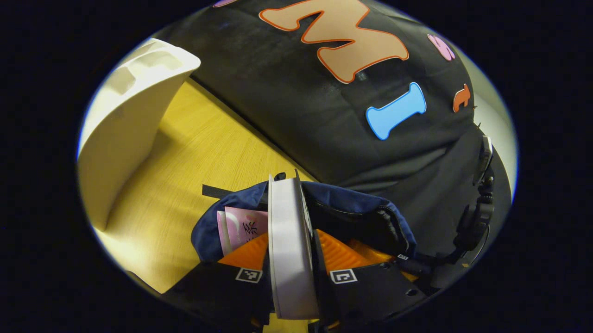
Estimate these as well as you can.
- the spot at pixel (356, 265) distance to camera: 7.4 centimetres.
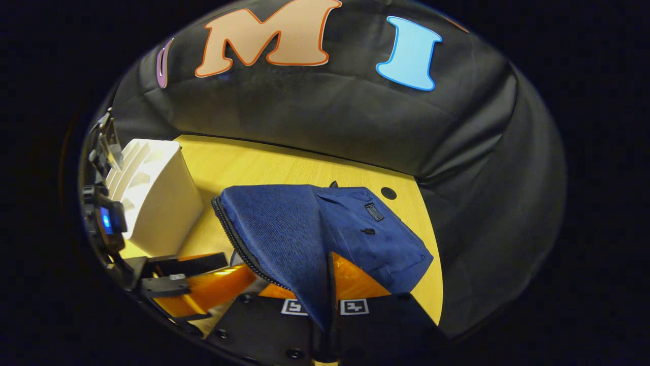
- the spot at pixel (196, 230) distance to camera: 25.7 centimetres.
